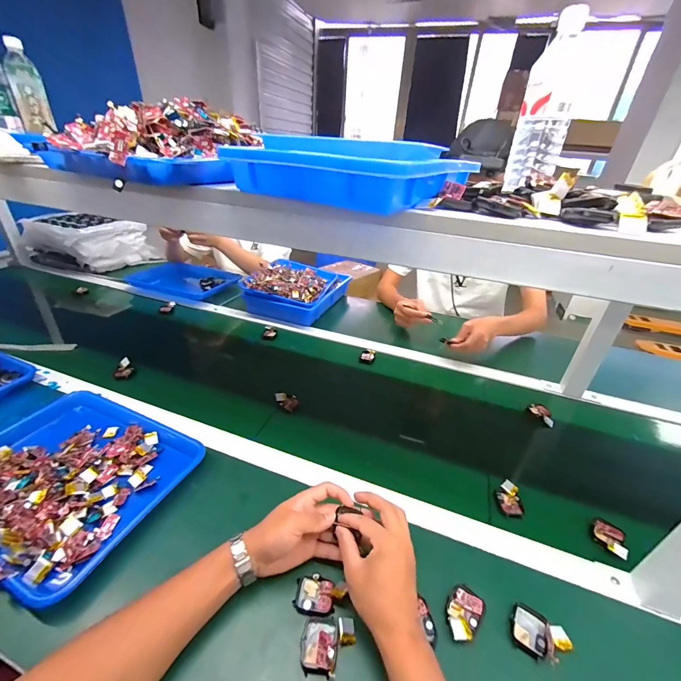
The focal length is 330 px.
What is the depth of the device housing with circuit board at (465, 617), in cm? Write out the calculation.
Edge pixels: (463, 585), (463, 642)
Physical size ≈ 6.7 cm
Size in pixels = 642 − 585 = 57 px
Depth = focal length × physical size / size in pixels = 330 × 6.7 / 57 = 38.8 cm
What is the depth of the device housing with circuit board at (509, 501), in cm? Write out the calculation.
Edge pixels: (506, 479), (517, 518)
Physical size ≈ 6.5 cm
Size in pixels = √((517 − 506)² + (518 − 479)²) = 41 px
Depth = focal length × physical size / size in pixels = 330 × 6.5 / 41 = 52.3 cm
